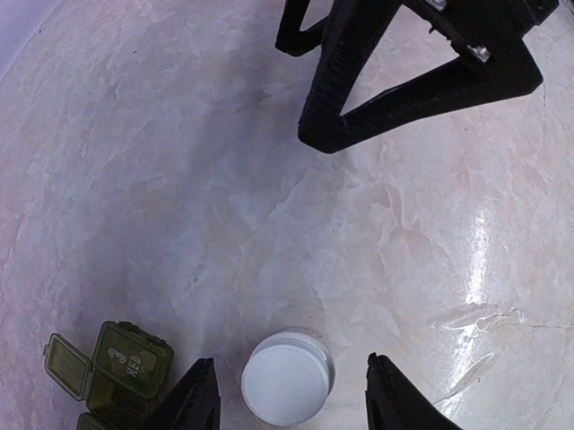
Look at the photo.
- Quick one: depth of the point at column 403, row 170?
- 6.7in
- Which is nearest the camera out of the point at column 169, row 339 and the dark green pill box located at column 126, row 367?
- the dark green pill box located at column 126, row 367
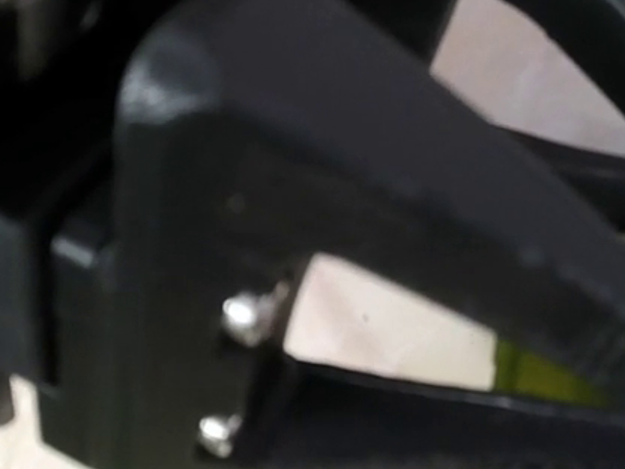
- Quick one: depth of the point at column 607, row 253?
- 2.5in
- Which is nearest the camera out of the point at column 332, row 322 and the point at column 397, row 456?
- the point at column 397, row 456
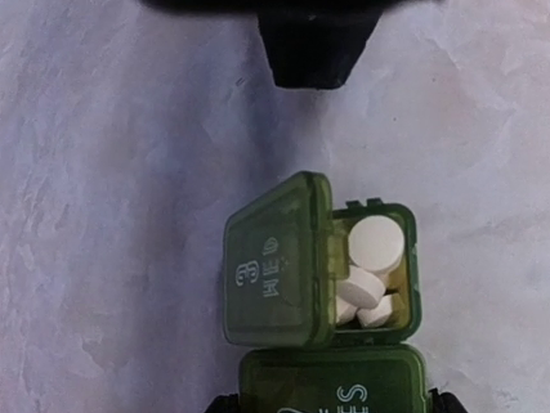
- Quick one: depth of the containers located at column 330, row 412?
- 3.3in
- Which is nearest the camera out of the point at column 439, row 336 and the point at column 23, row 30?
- the point at column 439, row 336
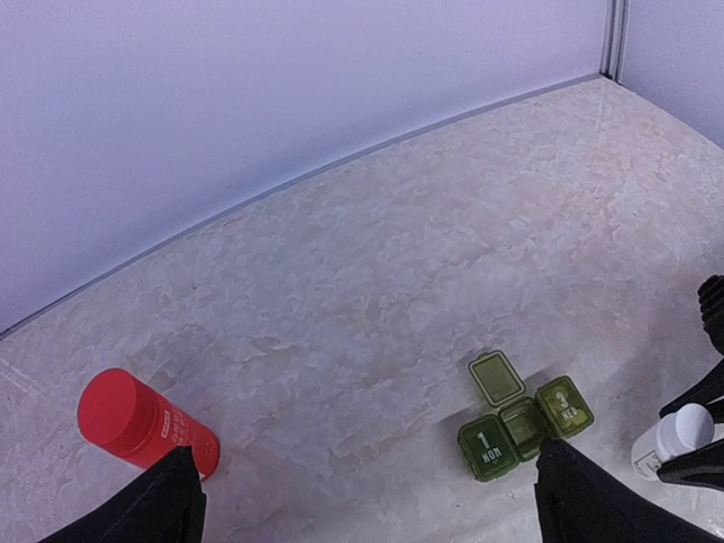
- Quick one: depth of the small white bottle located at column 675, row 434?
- 6.2in
